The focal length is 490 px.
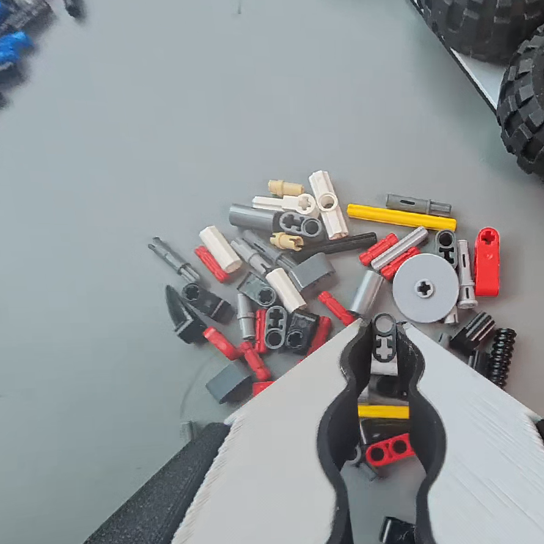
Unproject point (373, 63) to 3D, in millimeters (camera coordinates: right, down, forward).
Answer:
(41, -76, 204)

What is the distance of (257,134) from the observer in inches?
8.13

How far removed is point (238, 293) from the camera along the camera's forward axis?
0.19 m

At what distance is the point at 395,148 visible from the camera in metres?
0.19

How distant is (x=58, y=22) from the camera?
240 mm

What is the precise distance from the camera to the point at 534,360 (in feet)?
0.51

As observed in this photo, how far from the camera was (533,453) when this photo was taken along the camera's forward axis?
0.247 ft

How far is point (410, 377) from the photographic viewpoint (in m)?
0.12

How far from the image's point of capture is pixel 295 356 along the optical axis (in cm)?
17.7

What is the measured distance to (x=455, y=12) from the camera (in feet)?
0.57
